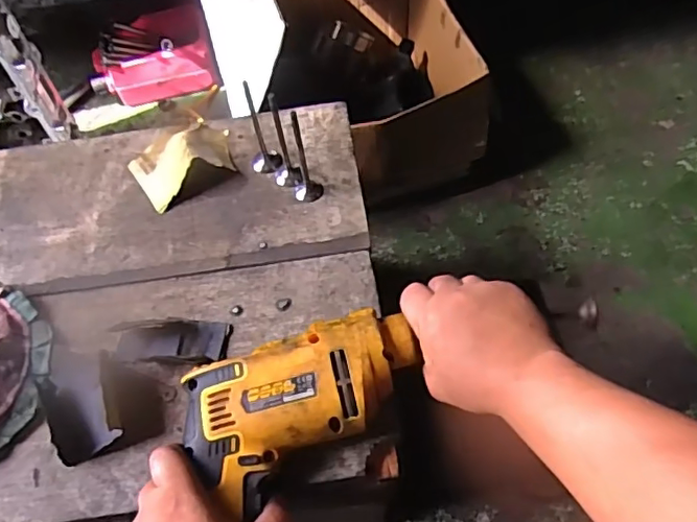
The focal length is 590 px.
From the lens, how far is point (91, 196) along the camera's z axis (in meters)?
0.606

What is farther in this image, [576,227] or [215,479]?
[576,227]

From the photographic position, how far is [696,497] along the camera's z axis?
263mm

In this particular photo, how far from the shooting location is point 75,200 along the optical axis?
603mm

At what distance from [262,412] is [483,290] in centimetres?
17.9

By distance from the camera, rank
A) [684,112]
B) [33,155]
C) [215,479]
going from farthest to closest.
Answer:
[684,112], [33,155], [215,479]

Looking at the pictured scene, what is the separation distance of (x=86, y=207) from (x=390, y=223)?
472mm

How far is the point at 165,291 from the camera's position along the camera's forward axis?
541 millimetres

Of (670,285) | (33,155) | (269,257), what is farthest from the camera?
(670,285)

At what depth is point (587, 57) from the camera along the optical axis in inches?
43.47

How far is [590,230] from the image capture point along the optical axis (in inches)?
35.78

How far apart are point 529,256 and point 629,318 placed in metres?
0.165

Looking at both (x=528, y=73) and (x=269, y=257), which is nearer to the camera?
(x=269, y=257)

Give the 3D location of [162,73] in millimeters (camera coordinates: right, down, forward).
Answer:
(-328, -331, 1051)

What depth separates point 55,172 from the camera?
2.049ft

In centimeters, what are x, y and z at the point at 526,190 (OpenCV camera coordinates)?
(28.8, -11.4, 95.3)

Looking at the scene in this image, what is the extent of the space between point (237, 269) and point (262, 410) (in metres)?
0.173

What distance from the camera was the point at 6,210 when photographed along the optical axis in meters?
0.603

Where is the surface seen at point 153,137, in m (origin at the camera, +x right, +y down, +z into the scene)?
(-0.210, -0.133, 0.639)

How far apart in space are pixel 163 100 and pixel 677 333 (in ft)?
3.039

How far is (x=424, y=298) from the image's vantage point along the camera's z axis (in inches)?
17.19

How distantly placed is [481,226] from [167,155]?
50.8 cm

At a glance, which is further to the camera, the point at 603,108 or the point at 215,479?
the point at 603,108
